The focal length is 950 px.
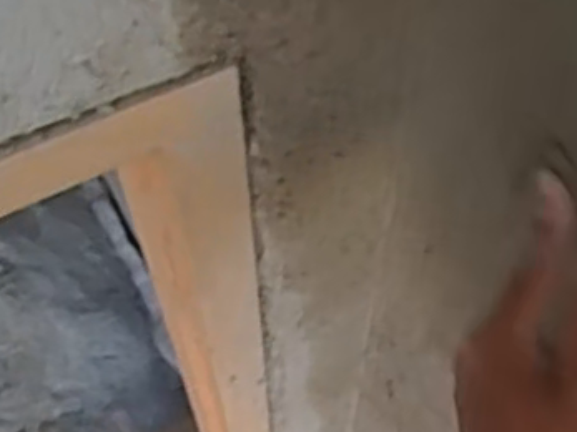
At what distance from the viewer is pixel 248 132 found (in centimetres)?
46.6

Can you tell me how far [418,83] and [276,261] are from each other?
6.28 inches

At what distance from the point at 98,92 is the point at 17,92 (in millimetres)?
34

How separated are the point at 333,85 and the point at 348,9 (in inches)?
1.93

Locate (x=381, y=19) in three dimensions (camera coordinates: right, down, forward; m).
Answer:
(0.043, -0.089, 0.440)

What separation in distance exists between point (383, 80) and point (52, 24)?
0.617ft

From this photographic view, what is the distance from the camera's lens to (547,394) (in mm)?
351

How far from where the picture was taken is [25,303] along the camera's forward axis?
8.416 ft

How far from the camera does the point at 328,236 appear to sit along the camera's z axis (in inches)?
23.89

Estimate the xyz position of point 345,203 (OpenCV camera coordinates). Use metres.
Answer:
(0.035, -0.007, 0.578)

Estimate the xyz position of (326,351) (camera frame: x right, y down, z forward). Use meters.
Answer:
(0.032, 0.111, 0.770)

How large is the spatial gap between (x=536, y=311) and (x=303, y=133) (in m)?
0.165

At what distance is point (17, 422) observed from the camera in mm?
2522

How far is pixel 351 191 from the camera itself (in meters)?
0.568

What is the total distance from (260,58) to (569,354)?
0.183 meters

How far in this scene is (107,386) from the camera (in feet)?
8.478

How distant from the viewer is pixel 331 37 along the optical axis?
1.421ft

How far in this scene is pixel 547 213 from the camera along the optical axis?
39.0 centimetres
